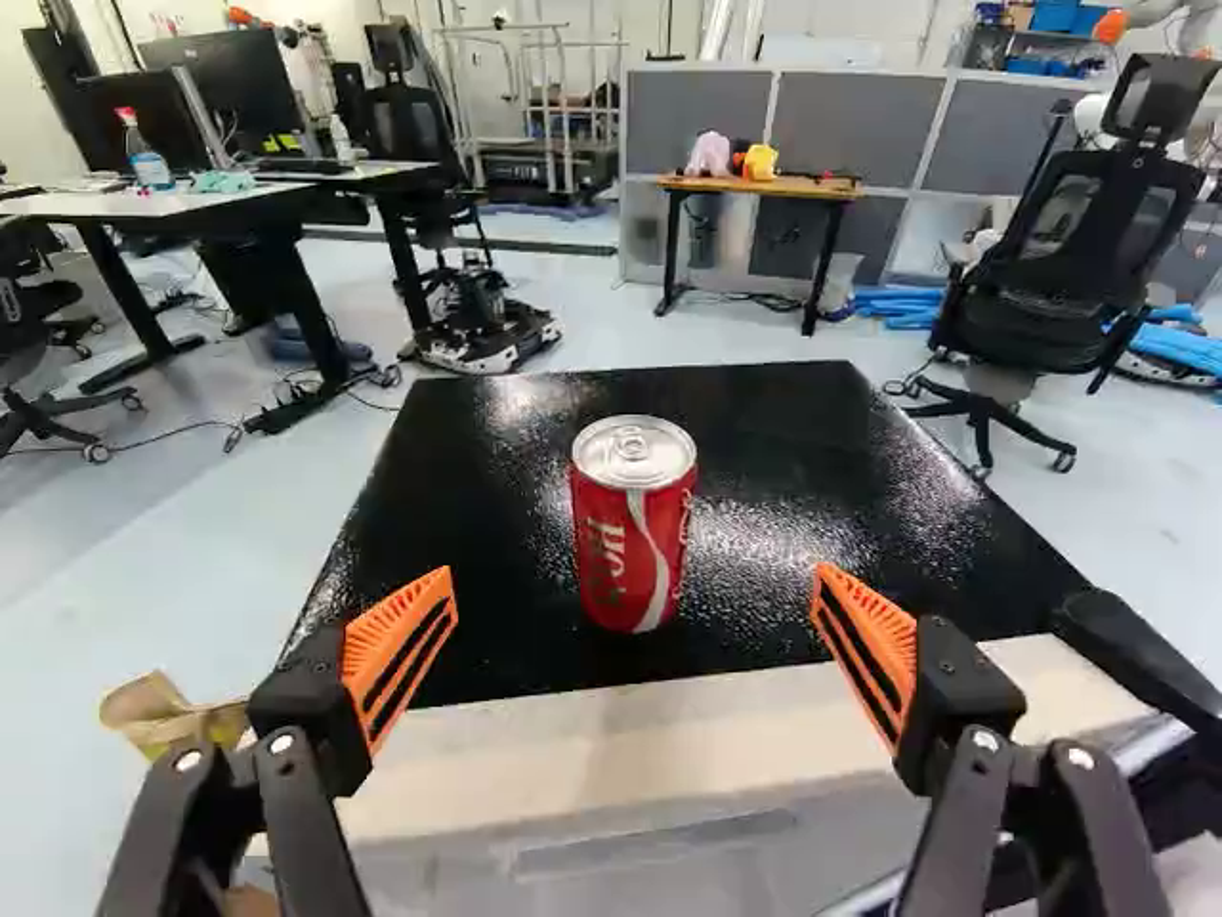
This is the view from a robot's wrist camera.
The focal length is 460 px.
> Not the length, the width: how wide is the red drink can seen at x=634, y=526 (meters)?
0.052 meters
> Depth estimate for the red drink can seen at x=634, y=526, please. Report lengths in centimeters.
19.5 centimeters
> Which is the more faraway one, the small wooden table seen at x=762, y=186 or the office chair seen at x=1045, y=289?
The small wooden table
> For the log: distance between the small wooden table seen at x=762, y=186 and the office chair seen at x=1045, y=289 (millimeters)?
1337 millimeters
